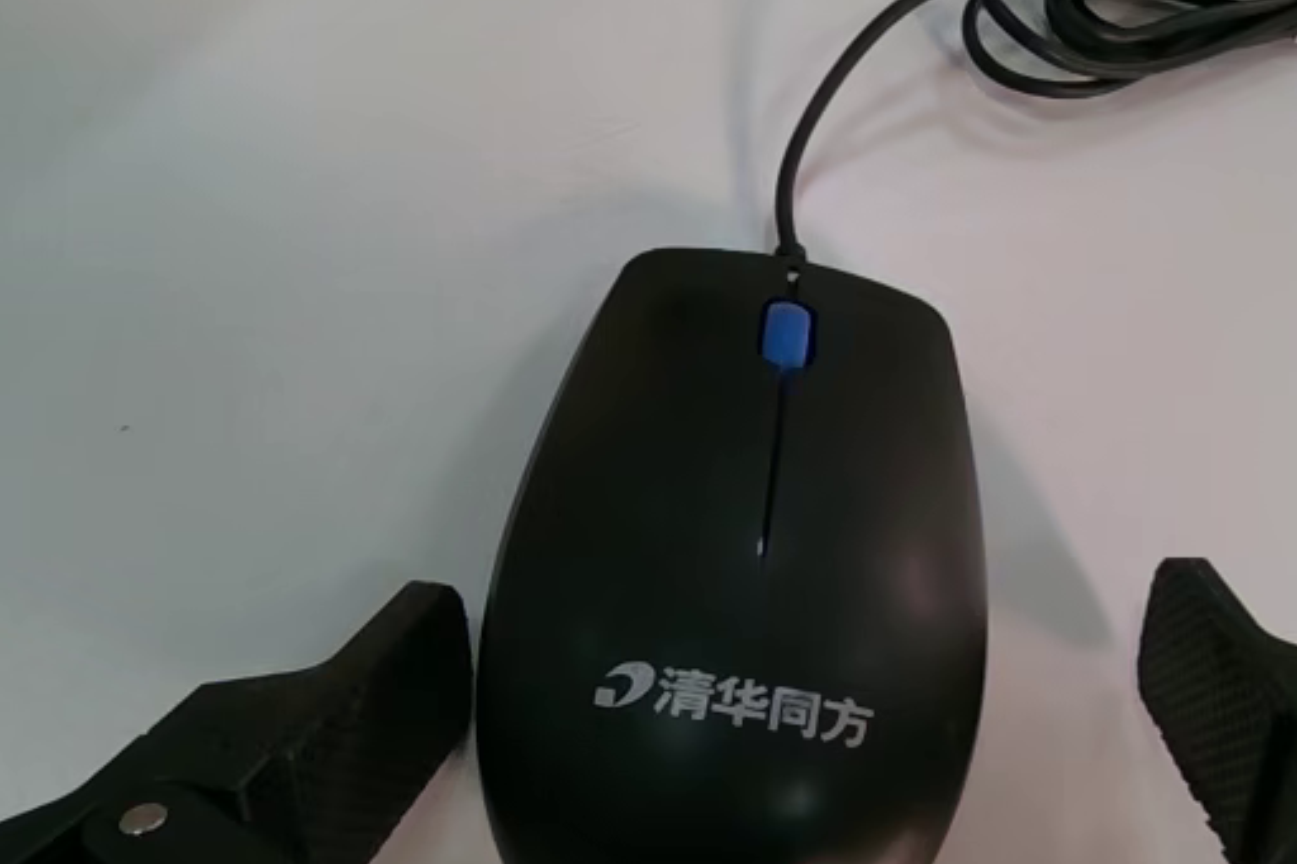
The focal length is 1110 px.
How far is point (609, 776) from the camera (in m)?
0.11
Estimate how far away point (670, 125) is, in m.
0.19
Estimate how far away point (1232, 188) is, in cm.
20.6
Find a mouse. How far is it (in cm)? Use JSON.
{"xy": [738, 586], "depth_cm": 12.2}
